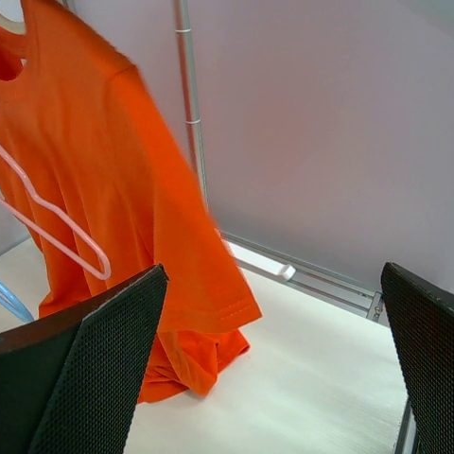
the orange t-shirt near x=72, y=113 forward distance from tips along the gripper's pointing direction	15.9 centimetres
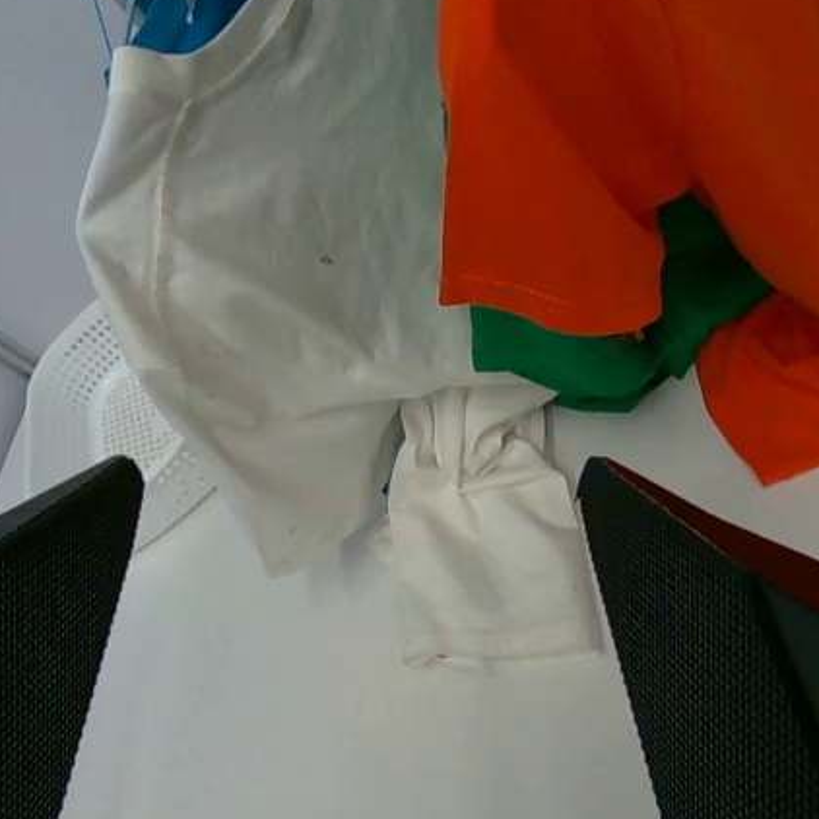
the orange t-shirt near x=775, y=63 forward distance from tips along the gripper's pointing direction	21.9 centimetres
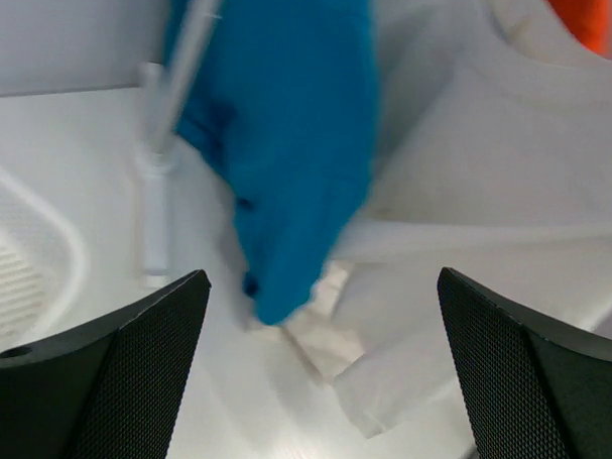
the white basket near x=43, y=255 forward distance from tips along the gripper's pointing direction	16.2 centimetres
